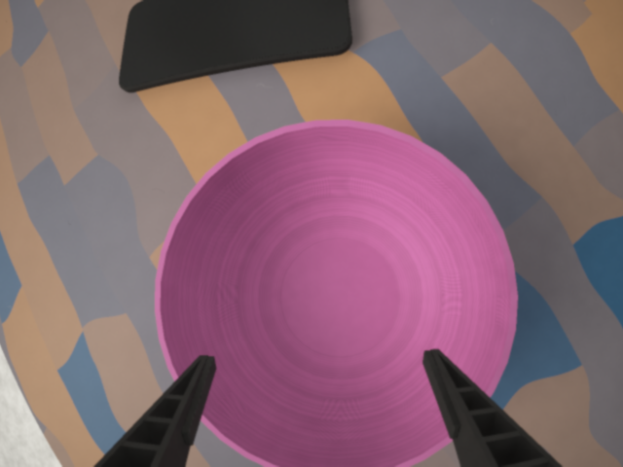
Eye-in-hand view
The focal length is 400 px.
Prompt: Depth of the phone @ <226, 37> from the viewer? In meters, please.
Response: 0.230 metres

Prompt: Work out which of the spot at pixel <182, 232> and the bowl @ <334, 294> is closer to the camera.
Response: the spot at pixel <182, 232>

Prompt: Next, the distance between the phone @ <226, 37> and the spot at pixel <549, 124>. In meters, please.
Response: 0.202 metres

